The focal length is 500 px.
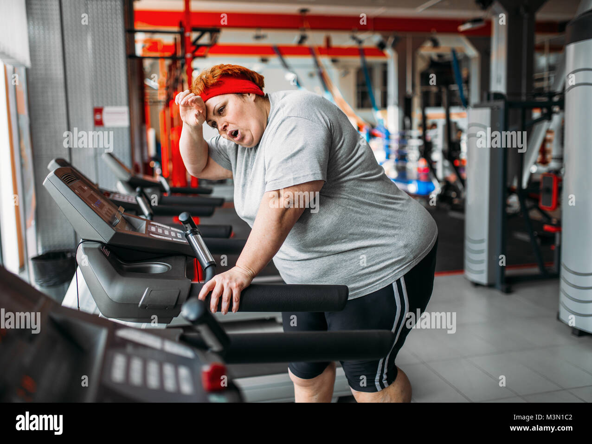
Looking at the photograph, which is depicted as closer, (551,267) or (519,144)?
(519,144)

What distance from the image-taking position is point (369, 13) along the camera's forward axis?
36.7 ft

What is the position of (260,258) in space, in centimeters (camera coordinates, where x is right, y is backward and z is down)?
(-8, -111, 8)

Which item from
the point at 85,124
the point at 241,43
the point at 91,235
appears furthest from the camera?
the point at 241,43

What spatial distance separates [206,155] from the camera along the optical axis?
5.02 feet

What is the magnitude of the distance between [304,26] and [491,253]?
8.71 m

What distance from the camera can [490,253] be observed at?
399 centimetres

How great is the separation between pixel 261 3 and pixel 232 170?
9.52m

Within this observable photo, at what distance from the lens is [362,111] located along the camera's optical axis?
2009cm

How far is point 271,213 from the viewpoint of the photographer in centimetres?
111

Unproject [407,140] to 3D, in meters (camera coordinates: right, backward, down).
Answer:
(2.21, -9.99, -1.62)

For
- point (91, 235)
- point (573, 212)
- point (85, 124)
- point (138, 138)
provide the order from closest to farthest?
point (91, 235) < point (573, 212) < point (85, 124) < point (138, 138)

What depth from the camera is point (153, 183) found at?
2929 millimetres

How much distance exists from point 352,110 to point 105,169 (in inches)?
642

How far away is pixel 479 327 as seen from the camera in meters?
3.25

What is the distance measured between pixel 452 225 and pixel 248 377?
515cm

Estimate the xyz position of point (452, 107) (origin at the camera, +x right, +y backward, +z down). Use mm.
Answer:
(5019, -16113, -3659)

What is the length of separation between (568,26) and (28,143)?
11.3ft

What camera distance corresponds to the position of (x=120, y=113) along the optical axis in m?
3.82

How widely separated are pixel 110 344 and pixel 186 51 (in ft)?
12.6

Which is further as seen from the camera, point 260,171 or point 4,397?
point 260,171

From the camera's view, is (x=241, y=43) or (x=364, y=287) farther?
(x=241, y=43)

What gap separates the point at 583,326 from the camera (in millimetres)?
2975
